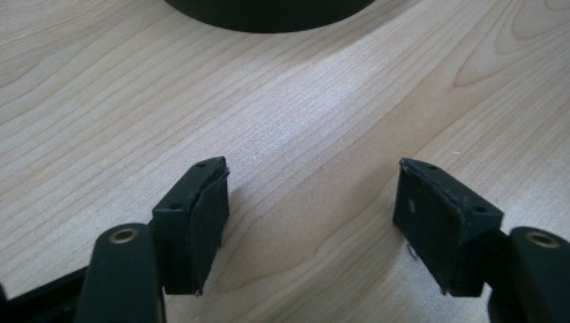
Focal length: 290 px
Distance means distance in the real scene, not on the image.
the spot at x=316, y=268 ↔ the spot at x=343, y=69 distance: 86 mm
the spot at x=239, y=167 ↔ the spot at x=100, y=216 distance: 53 mm
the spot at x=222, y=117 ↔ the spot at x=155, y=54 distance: 48 mm
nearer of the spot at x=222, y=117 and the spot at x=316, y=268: the spot at x=316, y=268
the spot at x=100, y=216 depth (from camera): 105 mm
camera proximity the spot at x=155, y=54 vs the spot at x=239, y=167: the spot at x=239, y=167
